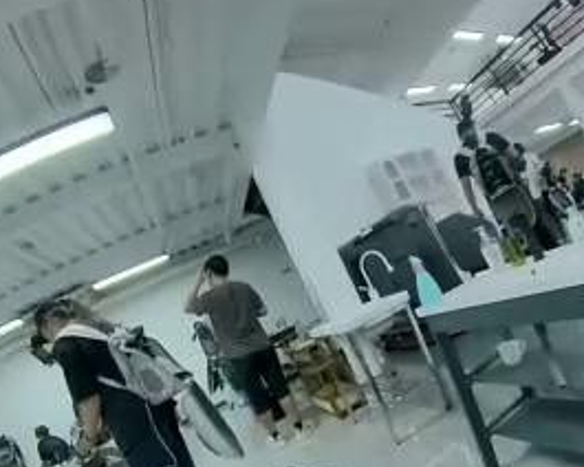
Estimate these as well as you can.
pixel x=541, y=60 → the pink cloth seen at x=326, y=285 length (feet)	Pink cloth not visible
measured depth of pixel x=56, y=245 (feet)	11.5
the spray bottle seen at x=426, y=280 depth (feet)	3.8
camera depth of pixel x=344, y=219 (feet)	11.7
